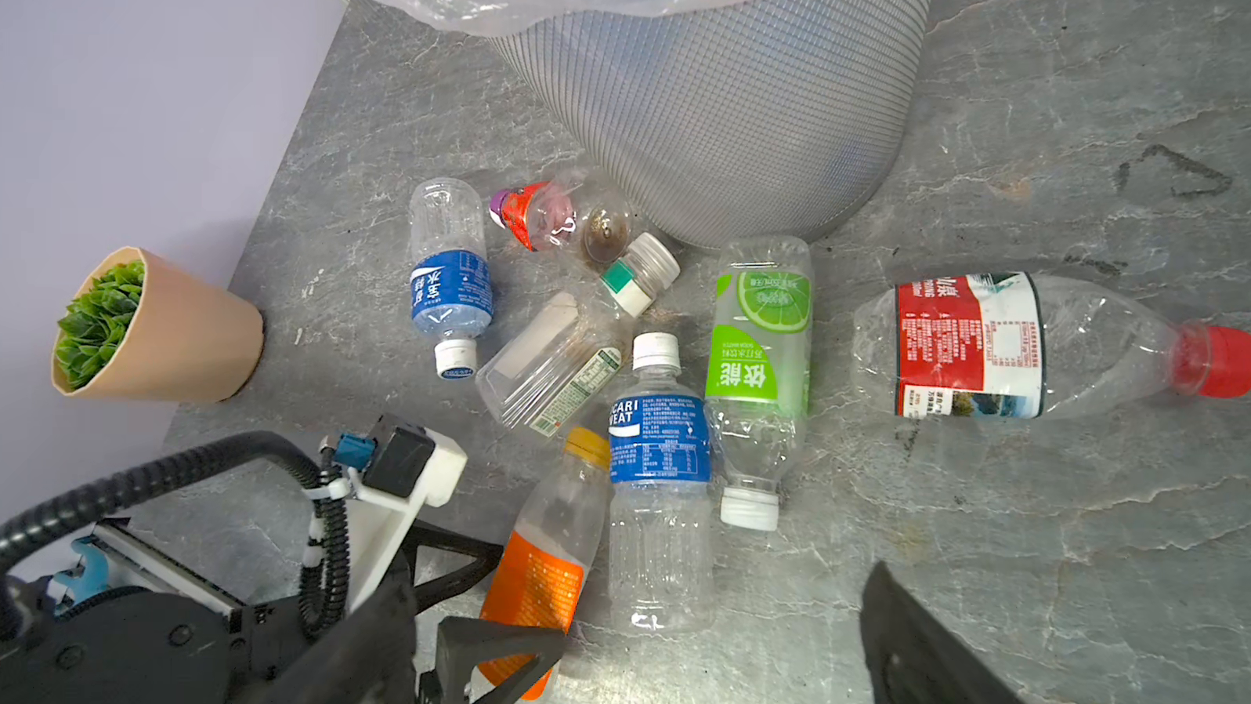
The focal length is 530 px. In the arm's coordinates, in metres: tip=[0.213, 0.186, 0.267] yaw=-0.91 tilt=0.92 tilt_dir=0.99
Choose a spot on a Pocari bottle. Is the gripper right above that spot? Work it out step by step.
Pocari bottle: at (657, 422)
Going straight down, the gripper lands at: (805, 560)
Gap right in the image: about -0.067 m
Gap up in the image: about 0.071 m
Image right, in the arm's axes = (cos(yaw), sin(yaw)) = (cos(-0.91), sin(-0.91)) = (0.614, -0.790)
Image up, in the arm's axes = (-sin(yaw), cos(yaw)) = (0.790, 0.614)
Move = gap right * image right + gap up * image up = -0.067 * (0.614, -0.790) + 0.071 * (0.790, 0.614) = (0.015, 0.097) m
Goal = tip + move = (0.213, 0.186) + (0.015, 0.097) = (0.228, 0.283) m
Distance to move = sqrt(0.015^2 + 0.097^2) = 0.098 m
Lined up (within 0.02 m)? 0.098 >= 0.02, so no
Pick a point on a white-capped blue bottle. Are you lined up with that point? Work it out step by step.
White-capped blue bottle: at (449, 282)
Going straight down, the gripper lands at: (805, 560)
Gap right in the image: about -0.243 m
Gap up in the image: about 0.190 m
Image right, in the arm's axes = (cos(yaw), sin(yaw)) = (cos(-0.91), sin(-0.91)) = (0.614, -0.790)
Image up, in the arm's axes = (-sin(yaw), cos(yaw)) = (0.790, 0.614)
Move = gap right * image right + gap up * image up = -0.243 * (0.614, -0.790) + 0.190 * (0.790, 0.614) = (0.001, 0.309) m
Goal = tip + move = (0.213, 0.186) + (0.001, 0.309) = (0.214, 0.495) m
Distance to move = sqrt(0.001^2 + 0.309^2) = 0.309 m
Lined up (within 0.02 m)? 0.309 >= 0.02, so no
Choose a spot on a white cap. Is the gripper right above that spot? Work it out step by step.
White cap: at (751, 508)
Going straight down, the gripper lands at: (805, 560)
Gap right in the image: about -0.020 m
Gap up in the image: about 0.026 m
Image right, in the arm's axes = (cos(yaw), sin(yaw)) = (cos(-0.91), sin(-0.91)) = (0.614, -0.790)
Image up, in the arm's axes = (-sin(yaw), cos(yaw)) = (0.790, 0.614)
Move = gap right * image right + gap up * image up = -0.020 * (0.614, -0.790) + 0.026 * (0.790, 0.614) = (0.008, 0.032) m
Goal = tip + move = (0.213, 0.186) + (0.008, 0.032) = (0.221, 0.218) m
Distance to move = sqrt(0.008^2 + 0.032^2) = 0.033 m
Lined up (within 0.02 m)? 0.033 >= 0.02, so no
